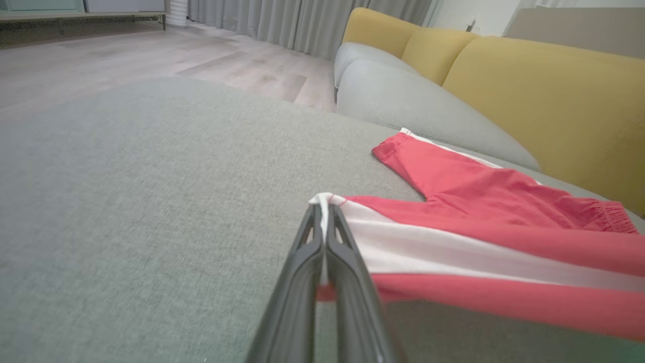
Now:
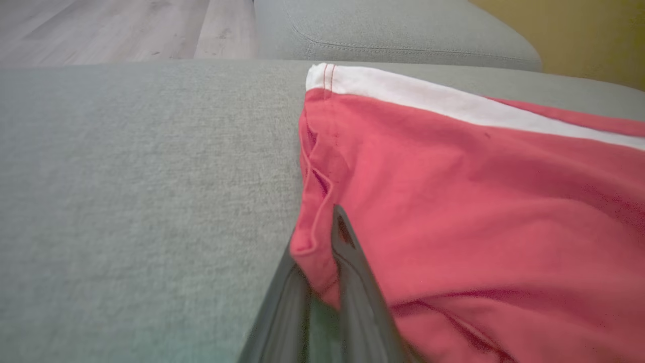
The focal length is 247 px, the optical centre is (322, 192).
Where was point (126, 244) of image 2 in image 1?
[328, 147]
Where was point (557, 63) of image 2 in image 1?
[554, 174]
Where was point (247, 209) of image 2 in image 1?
[362, 152]
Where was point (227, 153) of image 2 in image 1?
[354, 138]
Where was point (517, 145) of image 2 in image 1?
[467, 164]
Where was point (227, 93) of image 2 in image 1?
[350, 124]
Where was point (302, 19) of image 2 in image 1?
[377, 108]
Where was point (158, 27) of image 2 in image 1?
[266, 92]
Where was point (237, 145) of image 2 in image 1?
[357, 138]
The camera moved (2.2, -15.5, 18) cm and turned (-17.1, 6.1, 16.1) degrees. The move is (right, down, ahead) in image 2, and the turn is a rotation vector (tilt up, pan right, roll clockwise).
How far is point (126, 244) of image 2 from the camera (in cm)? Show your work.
Same point in image 1: (328, 147)
Lens distortion: small
Without the rotation = (328, 147) rotated by (17.1, -6.1, -16.1) degrees = (276, 68)
Disparity in y = 68 - 244 = -176 px
Pixels from centre = 68 - 192 = -124 px
Depth = (focal length * move down - pixels from centre * move ahead) / disparity = (247 * (-15.5) - (-124) * 18) / (-176) = (-3828.5 - (-2232)) / (-176) = -1596.5 / (-176) = 9.1 cm
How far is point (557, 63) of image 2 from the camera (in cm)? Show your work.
Same point in image 1: (554, 174)
Lens distortion: too large to triangulate
Estimated depth ≈ 51.5 cm
